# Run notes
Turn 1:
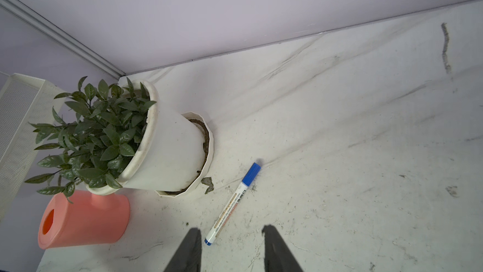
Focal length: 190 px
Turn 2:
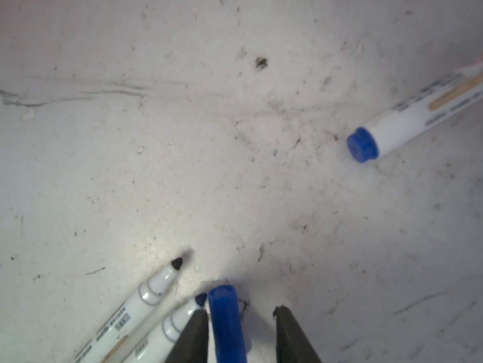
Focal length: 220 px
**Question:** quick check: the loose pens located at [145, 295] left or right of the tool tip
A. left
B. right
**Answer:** A

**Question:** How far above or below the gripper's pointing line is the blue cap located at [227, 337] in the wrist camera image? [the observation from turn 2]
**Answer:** 1.0 cm down

